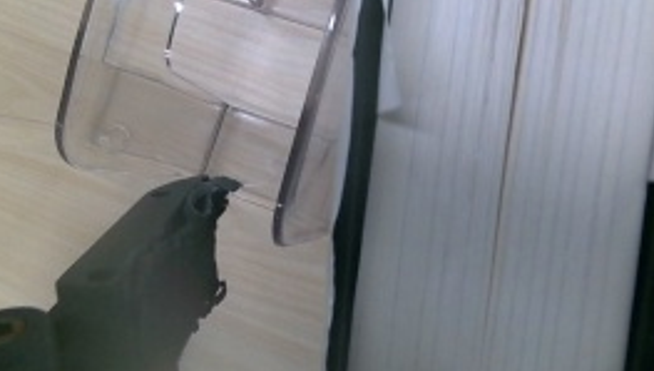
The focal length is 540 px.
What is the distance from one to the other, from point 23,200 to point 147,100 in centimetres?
9.8

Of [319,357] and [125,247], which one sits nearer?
[125,247]

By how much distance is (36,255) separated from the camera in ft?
1.07

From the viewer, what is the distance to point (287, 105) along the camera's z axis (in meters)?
0.29

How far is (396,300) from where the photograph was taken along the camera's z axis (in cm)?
6.8

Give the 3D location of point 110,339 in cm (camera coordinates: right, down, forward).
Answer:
(-2.7, 1.9, 6.8)

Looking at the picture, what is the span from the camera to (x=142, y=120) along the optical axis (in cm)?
31.3

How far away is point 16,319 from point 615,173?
8.0 centimetres

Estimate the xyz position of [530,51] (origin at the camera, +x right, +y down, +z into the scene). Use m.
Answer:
(0.030, -0.020, 0.078)

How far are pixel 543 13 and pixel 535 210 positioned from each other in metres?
0.03

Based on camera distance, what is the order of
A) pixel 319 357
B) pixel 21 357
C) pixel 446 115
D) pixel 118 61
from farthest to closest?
1. pixel 118 61
2. pixel 319 357
3. pixel 446 115
4. pixel 21 357

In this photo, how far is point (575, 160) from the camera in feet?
0.25

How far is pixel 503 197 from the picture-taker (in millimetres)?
72

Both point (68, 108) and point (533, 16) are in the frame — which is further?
point (68, 108)

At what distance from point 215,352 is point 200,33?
17.7 cm

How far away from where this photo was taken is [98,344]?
68mm

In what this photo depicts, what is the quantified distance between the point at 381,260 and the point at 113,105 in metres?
0.28

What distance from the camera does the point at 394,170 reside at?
0.273 ft

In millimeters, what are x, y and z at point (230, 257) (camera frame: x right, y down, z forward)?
(-53, 39, 300)

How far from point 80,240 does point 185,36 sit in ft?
0.43

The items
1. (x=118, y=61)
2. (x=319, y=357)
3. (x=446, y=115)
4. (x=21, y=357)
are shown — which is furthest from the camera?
(x=118, y=61)

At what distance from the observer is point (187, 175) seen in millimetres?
306

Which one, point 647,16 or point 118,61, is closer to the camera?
point 647,16
